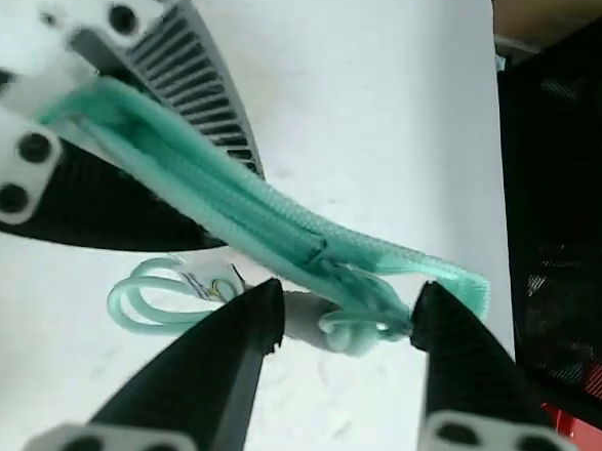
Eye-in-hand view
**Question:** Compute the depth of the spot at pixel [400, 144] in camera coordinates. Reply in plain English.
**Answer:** About 18.0 inches.

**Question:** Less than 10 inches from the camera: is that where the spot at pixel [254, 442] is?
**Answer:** no

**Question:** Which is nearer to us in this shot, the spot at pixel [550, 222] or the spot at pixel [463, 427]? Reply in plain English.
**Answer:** The spot at pixel [463, 427].

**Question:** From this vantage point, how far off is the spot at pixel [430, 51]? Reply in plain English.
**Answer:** Maybe 18.8 inches.

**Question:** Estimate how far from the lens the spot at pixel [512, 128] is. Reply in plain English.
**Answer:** That's 22.4 inches.

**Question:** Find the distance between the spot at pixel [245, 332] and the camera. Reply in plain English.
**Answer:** 4.5 inches.

